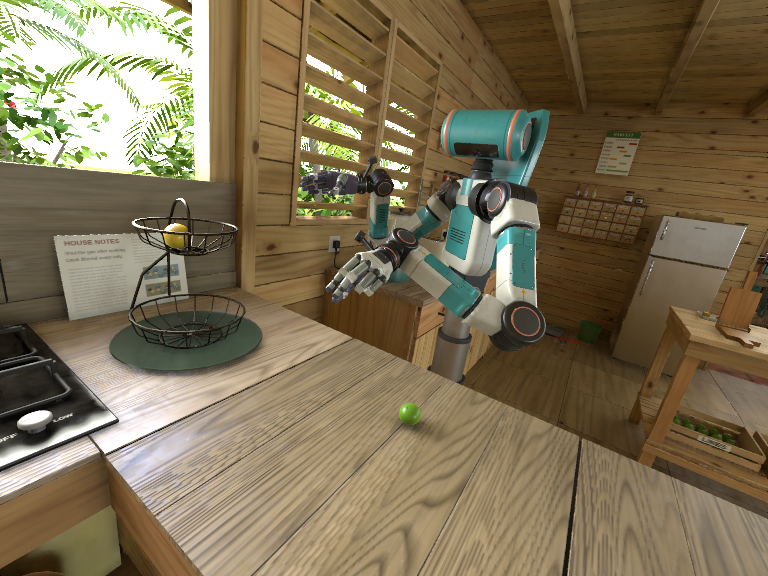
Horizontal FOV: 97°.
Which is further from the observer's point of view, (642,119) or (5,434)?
(642,119)

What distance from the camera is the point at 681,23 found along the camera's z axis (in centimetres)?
200.6

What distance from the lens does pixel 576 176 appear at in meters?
3.806

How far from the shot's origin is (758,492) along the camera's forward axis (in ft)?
5.361

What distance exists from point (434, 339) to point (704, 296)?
9.122ft

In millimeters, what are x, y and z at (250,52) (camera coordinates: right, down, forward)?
(-421, -742, 1066)

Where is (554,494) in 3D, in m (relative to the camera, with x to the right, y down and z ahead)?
(0.281, 0.340, 0.556)

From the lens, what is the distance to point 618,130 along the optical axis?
3.540 meters

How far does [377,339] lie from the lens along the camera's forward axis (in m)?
1.623

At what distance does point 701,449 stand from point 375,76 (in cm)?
258.0

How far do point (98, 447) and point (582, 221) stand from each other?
4.235 metres

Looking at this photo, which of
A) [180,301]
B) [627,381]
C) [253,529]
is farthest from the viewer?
[627,381]

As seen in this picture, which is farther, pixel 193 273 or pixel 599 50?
pixel 599 50

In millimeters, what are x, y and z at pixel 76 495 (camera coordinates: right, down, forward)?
(-458, 309, 503)

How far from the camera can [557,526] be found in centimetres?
50.1

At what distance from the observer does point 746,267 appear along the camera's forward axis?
3194 mm

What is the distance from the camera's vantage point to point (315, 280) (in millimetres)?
1690

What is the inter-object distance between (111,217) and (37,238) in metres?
0.158

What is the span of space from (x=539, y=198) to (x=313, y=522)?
14.163 feet

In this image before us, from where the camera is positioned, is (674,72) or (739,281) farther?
(739,281)

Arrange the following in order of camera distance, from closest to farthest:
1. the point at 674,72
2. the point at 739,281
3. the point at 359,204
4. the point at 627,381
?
the point at 359,204 → the point at 674,72 → the point at 627,381 → the point at 739,281

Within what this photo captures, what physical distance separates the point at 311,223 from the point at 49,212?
2.888 feet

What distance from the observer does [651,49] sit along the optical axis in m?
2.352
